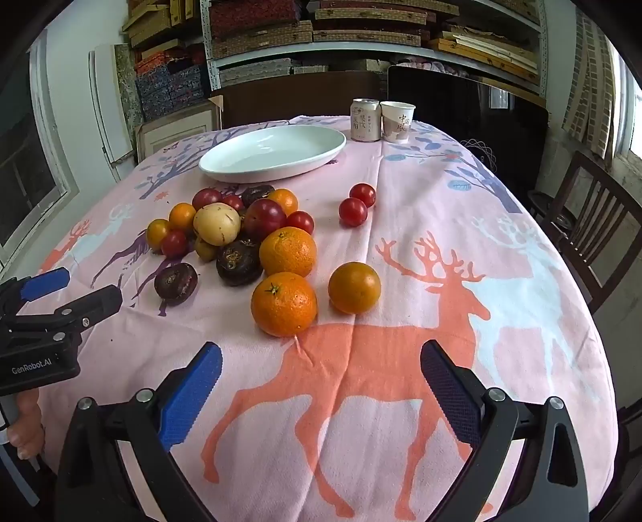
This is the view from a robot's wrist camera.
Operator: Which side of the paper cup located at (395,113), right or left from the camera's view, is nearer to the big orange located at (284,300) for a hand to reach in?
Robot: left
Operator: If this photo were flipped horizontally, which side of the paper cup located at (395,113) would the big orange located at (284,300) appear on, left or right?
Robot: right
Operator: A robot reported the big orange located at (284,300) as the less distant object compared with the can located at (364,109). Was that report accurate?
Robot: yes
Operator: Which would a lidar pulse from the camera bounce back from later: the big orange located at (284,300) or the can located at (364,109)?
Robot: the can
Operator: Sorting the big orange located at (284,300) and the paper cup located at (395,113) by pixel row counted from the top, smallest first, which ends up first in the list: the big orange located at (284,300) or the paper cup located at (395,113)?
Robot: the paper cup
